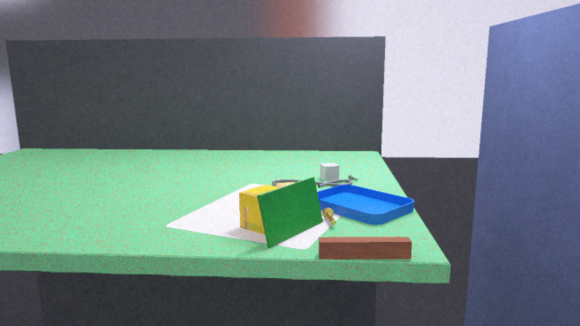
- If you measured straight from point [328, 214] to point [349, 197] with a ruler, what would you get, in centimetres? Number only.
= 14
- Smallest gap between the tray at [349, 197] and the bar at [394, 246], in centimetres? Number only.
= 11
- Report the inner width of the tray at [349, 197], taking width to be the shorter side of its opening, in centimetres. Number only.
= 12
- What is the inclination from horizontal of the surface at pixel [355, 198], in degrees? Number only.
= 1
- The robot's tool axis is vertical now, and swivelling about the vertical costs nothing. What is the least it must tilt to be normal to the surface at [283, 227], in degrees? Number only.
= 76
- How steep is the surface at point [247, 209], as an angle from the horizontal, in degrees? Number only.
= 90
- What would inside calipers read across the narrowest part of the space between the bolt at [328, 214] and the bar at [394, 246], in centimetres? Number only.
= 10
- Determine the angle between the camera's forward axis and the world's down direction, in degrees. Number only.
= 78
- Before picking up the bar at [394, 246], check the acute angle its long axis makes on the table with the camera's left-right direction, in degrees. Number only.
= 0
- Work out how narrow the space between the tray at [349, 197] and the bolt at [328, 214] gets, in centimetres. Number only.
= 2
